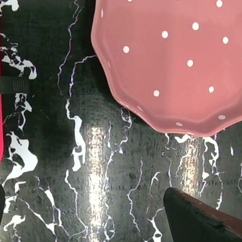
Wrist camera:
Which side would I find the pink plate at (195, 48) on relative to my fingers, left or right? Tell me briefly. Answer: Hmm, right.
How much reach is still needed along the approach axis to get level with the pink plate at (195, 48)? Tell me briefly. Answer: 16.6 cm.
